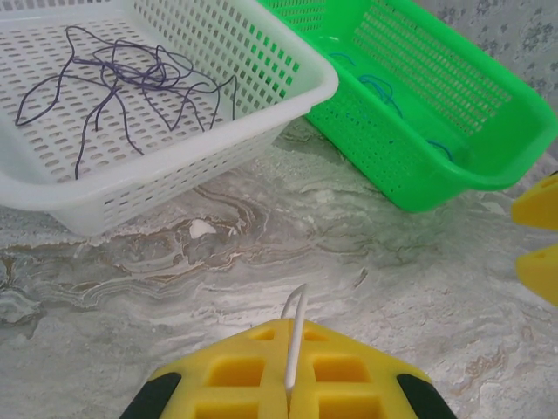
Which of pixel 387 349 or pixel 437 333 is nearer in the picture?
pixel 387 349

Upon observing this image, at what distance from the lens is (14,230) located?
245 millimetres

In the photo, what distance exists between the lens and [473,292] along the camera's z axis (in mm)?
337

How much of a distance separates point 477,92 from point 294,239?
1.118 feet

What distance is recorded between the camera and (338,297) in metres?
0.29

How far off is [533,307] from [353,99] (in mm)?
281

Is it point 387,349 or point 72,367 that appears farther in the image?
point 387,349

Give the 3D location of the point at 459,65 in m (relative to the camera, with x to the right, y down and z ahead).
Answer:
(0.237, -0.194, 0.458)

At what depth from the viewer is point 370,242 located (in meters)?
0.34

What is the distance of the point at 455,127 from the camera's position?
483 millimetres

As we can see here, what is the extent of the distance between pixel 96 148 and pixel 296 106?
18.2cm

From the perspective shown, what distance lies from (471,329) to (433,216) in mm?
127

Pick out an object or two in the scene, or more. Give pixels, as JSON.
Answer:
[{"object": "pale cream cable", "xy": [296, 319]}]

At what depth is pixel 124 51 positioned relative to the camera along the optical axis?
0.38 metres

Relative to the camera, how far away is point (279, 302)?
0.894 feet

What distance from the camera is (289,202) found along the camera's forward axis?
0.33m

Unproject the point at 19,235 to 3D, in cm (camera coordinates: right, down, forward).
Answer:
(-19.0, 1.8, 24.4)

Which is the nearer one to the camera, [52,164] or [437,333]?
[52,164]
